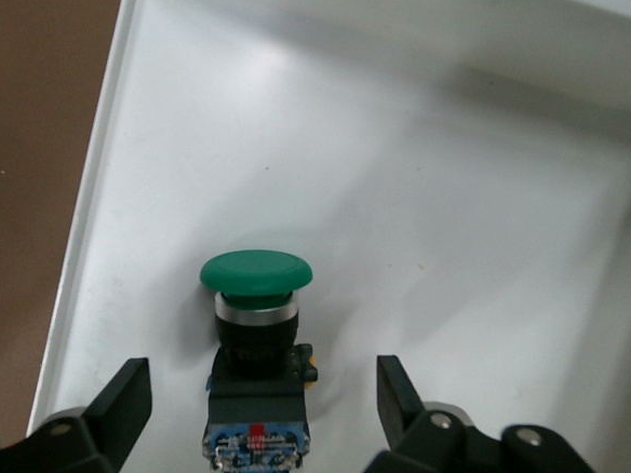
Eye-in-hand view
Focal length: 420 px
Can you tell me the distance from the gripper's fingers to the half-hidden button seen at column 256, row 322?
3.4 centimeters
